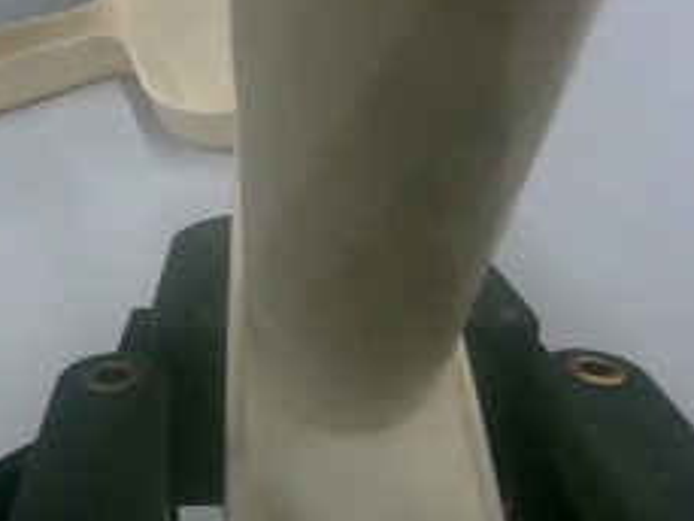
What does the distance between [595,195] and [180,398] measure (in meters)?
0.171

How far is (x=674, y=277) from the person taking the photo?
19.4cm

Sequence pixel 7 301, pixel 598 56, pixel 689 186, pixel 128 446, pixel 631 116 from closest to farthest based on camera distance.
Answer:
pixel 128 446 → pixel 7 301 → pixel 689 186 → pixel 631 116 → pixel 598 56

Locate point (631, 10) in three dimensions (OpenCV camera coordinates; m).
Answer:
(0.113, -0.100, 0.281)

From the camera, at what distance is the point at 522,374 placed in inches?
3.30

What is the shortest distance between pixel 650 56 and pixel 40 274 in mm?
232

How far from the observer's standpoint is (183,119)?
0.732 feet

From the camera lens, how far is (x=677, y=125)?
0.235 m

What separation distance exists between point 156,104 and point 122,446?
0.185 m

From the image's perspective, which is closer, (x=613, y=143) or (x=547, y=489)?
(x=547, y=489)

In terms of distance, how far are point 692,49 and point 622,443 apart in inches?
9.48

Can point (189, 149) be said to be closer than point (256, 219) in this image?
No

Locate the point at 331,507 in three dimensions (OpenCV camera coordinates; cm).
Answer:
(-0.2, 2.7, 7.0)

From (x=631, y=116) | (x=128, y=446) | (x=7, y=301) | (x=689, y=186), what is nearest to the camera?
(x=128, y=446)

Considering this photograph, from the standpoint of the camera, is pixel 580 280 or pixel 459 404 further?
pixel 580 280

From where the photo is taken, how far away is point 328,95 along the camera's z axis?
51 millimetres

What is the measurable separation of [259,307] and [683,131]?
0.668 ft

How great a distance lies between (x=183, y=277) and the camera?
92 millimetres

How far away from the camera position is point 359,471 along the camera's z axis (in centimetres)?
7.3

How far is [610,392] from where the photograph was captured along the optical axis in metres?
0.074

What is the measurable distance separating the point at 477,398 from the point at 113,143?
197 mm

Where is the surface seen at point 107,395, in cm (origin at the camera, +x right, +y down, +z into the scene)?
(-2.6, 1.5, 6.8)

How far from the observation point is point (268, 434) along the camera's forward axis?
2.97 inches
